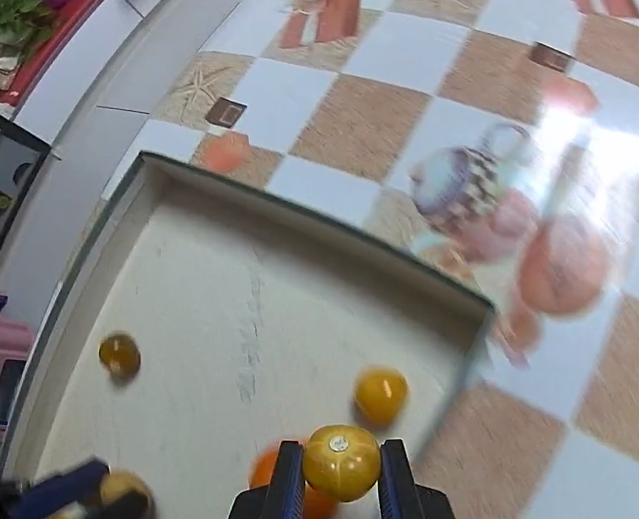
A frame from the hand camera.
1. Tell me which of the spot at pixel 86,434 and the spot at pixel 1,241 is more distant from the lens.
The spot at pixel 1,241
2. Length of the straight line joining the spot at pixel 1,241 and the spot at pixel 283,103?
Around 1433 mm
3. distance camera the spot at pixel 314,391
Around 193 mm
4. Does the spot at pixel 403,184 lie farther from the camera than the spot at pixel 283,103? Yes or no?
No
5. How far is the spot at pixel 446,323 from where the picture was taken?
Around 186 mm
